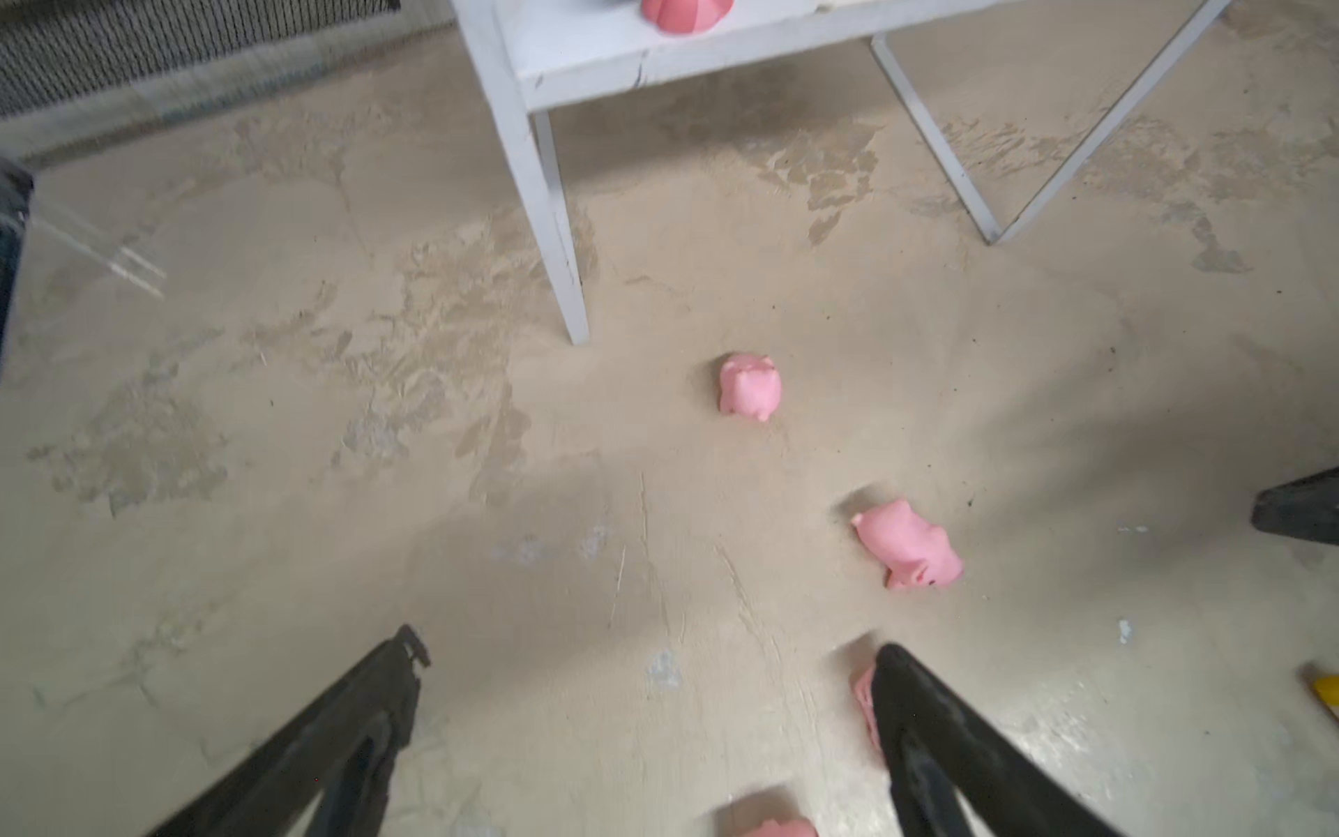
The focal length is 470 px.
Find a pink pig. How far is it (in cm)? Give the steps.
Position in the image: (918, 556)
Edge pixels: (880, 560), (942, 528)
Apparent size = √((942 - 880)² + (560 - 528)²) = 70 px
True size ≈ 3.2 cm
Distance from the camera = focal length × true size / apparent size = 470 × 3.2 / 70 = 21.5 cm
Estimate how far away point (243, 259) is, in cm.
35.6
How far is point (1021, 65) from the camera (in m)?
0.371
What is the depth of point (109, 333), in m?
0.341
